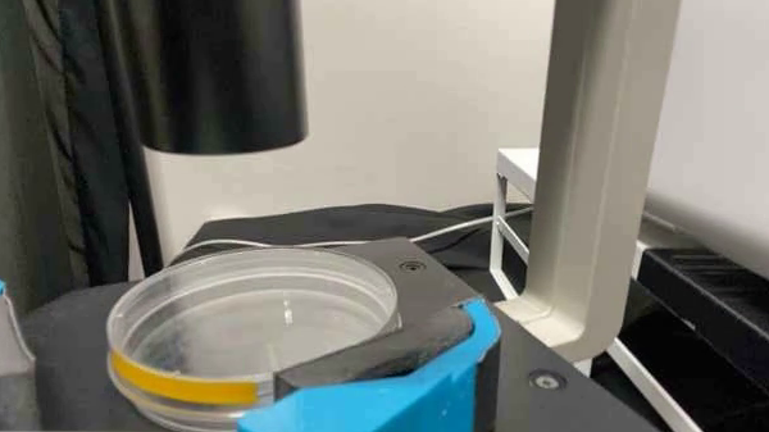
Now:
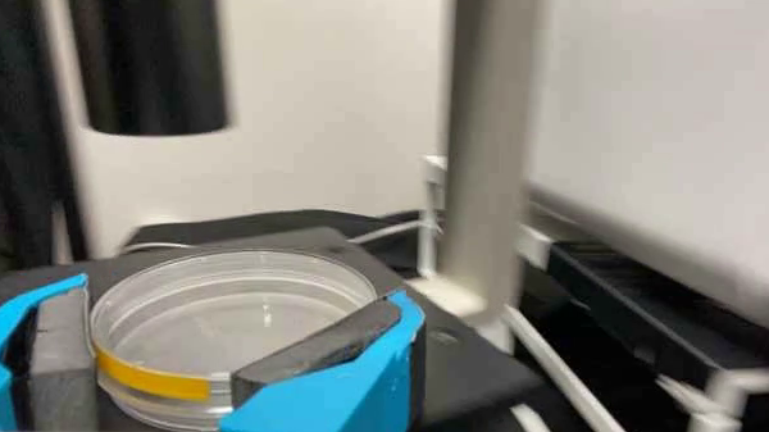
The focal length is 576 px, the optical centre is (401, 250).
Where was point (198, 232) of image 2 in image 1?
[259, 228]
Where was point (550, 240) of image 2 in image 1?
[646, 246]
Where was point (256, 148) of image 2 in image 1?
[321, 143]
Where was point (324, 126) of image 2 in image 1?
[390, 119]
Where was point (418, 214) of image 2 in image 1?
[491, 210]
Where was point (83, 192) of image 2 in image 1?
[155, 191]
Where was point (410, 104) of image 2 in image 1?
[479, 94]
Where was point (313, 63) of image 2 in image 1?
[378, 55]
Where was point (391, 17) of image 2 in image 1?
[459, 3]
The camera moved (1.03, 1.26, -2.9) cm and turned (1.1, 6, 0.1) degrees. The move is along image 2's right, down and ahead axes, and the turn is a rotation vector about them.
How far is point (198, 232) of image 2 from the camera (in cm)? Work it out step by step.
In image 1: (259, 228)
Lens distortion: small
Corrected for the turn = (259, 228) rotated by (-1.1, -6, -0.1) degrees = (193, 239)
Shift in y = 239 - 232 = 7 px, too small to triangulate
Depth ~ 86.1 cm
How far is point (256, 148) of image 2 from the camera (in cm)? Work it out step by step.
In image 1: (321, 143)
Lens distortion: small
Corrected for the turn = (321, 143) rotated by (-1.1, -6, -0.1) degrees = (259, 153)
Shift in y = 153 - 148 = 5 px, too small to triangulate
Depth ~ 88.4 cm
